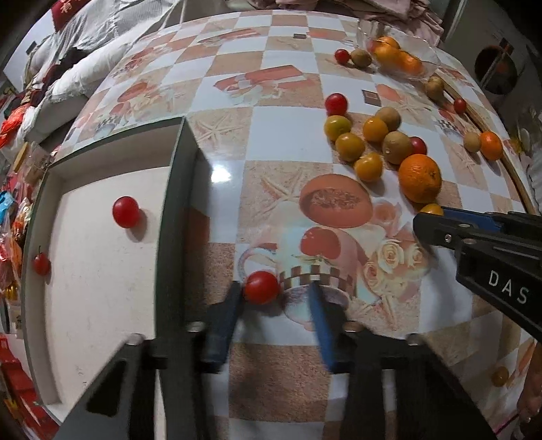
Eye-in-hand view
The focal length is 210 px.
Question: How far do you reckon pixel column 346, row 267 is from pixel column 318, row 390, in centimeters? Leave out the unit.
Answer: 8.6

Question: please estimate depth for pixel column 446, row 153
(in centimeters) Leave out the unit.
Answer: 15.7

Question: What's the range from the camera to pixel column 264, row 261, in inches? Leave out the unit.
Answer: 5.2

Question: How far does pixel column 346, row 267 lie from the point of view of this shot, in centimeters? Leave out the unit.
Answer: 12.8

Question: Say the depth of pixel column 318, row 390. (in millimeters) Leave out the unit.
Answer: 102

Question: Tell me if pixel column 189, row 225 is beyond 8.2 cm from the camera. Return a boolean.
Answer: True

